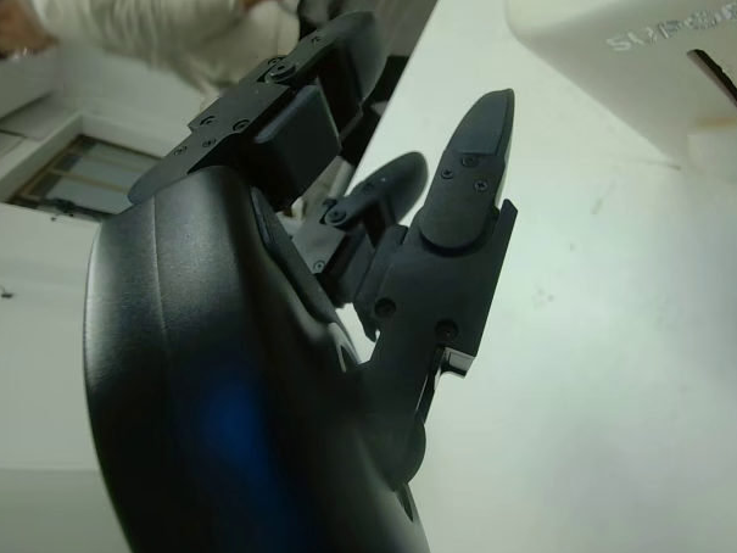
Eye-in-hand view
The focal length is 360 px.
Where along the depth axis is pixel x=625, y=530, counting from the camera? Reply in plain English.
In this image, the depth of pixel x=625, y=530 is roughly 19 cm.

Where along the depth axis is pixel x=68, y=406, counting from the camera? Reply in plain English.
In this image, the depth of pixel x=68, y=406 is roughly 146 cm.

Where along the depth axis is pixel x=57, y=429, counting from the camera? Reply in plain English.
In this image, the depth of pixel x=57, y=429 is roughly 139 cm.

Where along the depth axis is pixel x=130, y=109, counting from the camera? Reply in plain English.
In this image, the depth of pixel x=130, y=109 is roughly 274 cm.

